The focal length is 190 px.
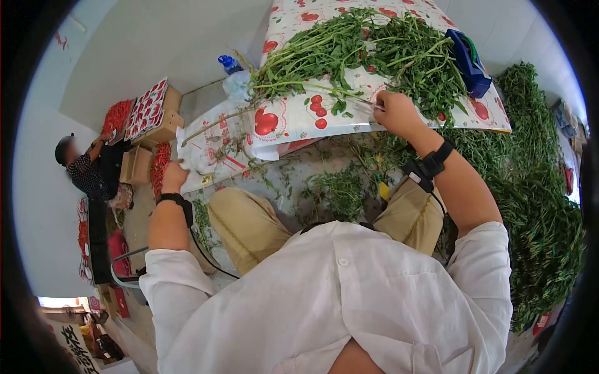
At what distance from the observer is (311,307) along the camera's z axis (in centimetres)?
17.6

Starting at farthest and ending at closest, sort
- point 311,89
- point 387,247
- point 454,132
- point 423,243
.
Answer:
point 454,132
point 311,89
point 423,243
point 387,247

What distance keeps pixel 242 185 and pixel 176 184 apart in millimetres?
602

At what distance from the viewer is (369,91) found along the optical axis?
393 mm

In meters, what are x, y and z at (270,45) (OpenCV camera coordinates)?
(-0.106, -0.456, 0.484)

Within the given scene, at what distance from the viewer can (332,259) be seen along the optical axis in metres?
0.232

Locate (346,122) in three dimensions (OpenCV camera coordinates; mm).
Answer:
(94, -140, 392)

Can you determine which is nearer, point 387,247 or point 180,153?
point 387,247

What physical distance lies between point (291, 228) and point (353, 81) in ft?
2.077

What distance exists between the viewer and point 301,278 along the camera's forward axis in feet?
0.691

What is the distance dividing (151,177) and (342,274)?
156.6 cm

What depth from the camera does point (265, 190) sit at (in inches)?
36.94

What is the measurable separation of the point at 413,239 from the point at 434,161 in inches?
8.00

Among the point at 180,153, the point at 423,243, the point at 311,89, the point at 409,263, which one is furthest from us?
the point at 180,153

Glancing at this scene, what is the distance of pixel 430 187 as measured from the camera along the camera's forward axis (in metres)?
0.305

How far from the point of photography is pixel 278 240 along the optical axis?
1.541 ft

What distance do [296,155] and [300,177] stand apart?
0.114m

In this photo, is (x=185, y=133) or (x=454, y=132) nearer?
(x=454, y=132)

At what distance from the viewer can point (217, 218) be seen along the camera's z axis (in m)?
0.441

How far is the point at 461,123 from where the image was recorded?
0.335 meters

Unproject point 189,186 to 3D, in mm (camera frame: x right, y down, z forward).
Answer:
(-683, -2, 1004)

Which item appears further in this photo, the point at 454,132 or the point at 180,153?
the point at 180,153

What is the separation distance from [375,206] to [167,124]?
4.429 feet
